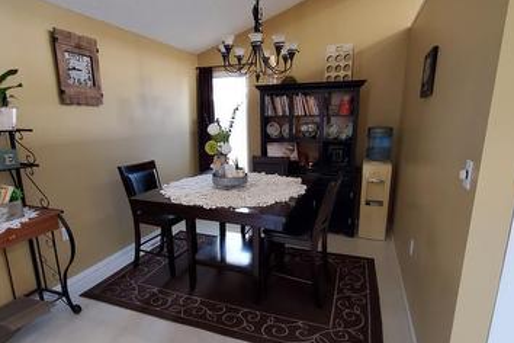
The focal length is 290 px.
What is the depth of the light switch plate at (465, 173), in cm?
115.6
